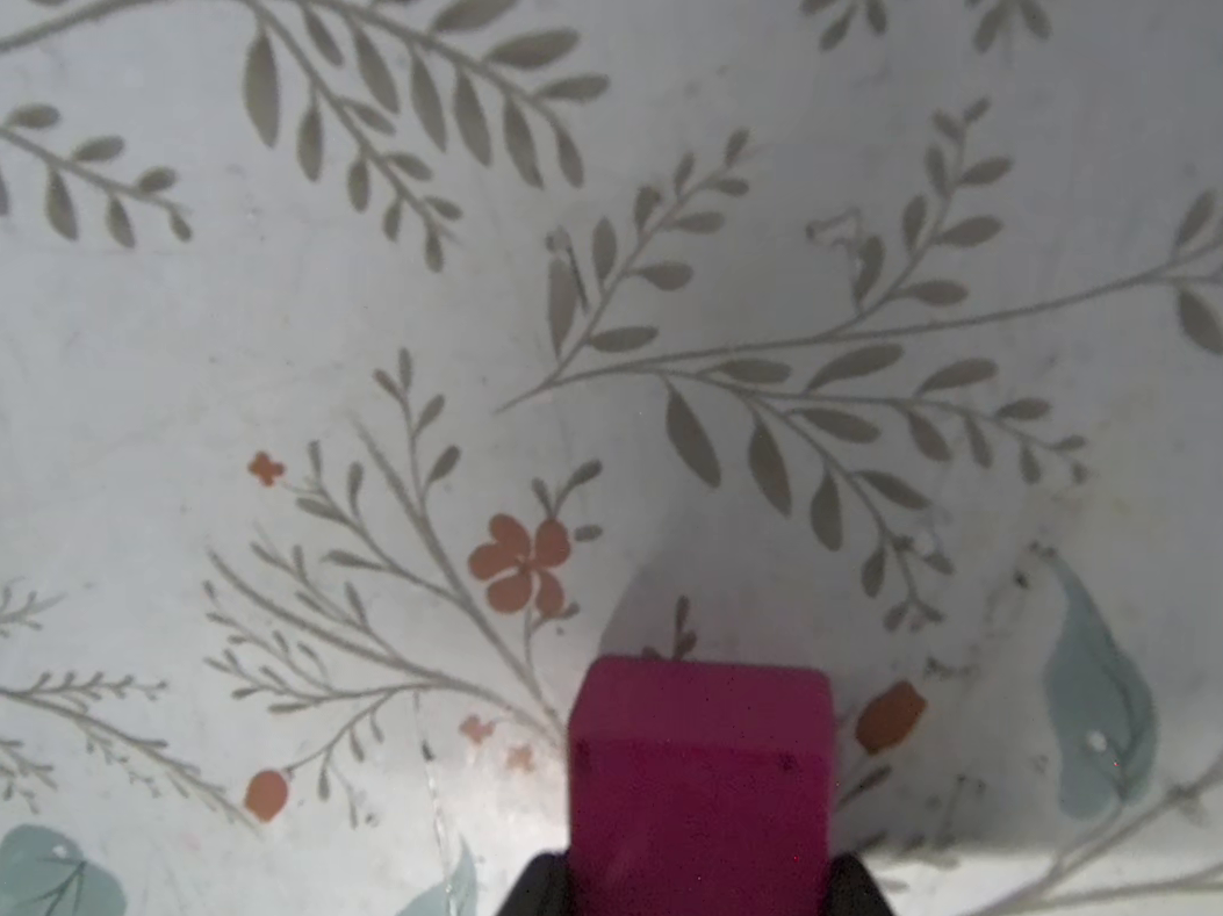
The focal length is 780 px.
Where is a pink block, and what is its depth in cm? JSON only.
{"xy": [696, 742], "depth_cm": 8.3}
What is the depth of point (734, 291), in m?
0.084
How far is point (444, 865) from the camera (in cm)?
10.9
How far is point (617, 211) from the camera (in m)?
0.083
